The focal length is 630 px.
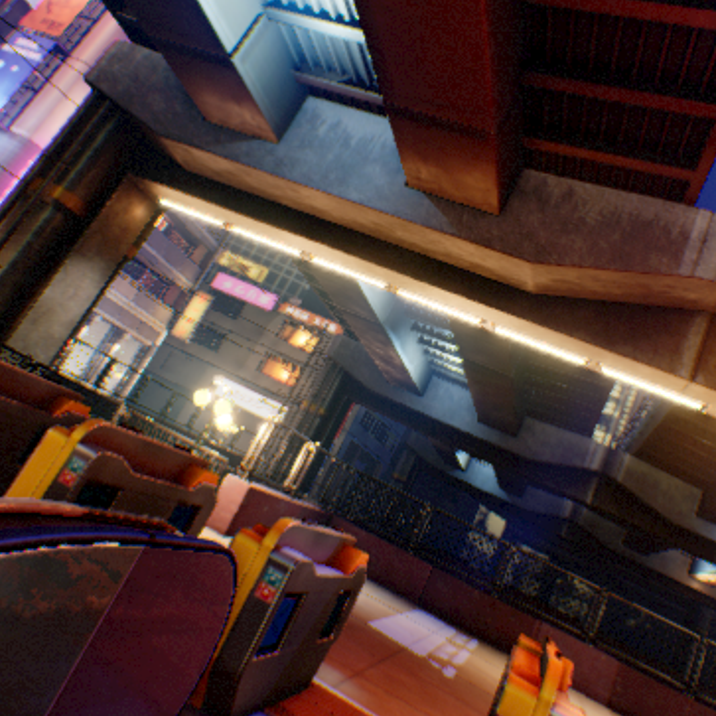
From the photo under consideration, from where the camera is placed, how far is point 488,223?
40.3 ft

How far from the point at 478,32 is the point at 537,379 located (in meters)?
19.8

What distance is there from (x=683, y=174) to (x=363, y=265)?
7.12 m

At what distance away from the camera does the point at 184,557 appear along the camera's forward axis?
10.6ft

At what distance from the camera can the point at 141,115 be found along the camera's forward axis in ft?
50.8

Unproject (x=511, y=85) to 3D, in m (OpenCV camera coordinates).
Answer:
(2.58, -4.58, 9.92)

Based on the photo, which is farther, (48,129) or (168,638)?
(48,129)

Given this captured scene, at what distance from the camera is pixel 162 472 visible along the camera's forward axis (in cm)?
615

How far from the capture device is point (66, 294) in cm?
1678

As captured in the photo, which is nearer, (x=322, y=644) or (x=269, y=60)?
(x=322, y=644)

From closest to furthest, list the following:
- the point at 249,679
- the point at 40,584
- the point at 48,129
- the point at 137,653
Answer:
the point at 40,584 < the point at 137,653 < the point at 249,679 < the point at 48,129

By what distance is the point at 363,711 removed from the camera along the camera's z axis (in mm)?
5865

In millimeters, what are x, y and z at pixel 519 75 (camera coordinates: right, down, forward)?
(2773, -4847, 10101)

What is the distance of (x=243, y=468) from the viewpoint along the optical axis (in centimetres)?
1207

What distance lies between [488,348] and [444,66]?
13.0 metres

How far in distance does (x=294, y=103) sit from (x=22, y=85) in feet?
68.4

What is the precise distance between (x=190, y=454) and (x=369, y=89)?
31.5ft

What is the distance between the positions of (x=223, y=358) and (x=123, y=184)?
1411 inches

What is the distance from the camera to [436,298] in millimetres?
14391

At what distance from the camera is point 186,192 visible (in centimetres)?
1622

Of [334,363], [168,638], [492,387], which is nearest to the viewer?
[168,638]

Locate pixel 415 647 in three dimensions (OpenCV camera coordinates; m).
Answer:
(0.92, 4.27, 9.95)

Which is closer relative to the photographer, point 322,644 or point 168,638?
point 168,638
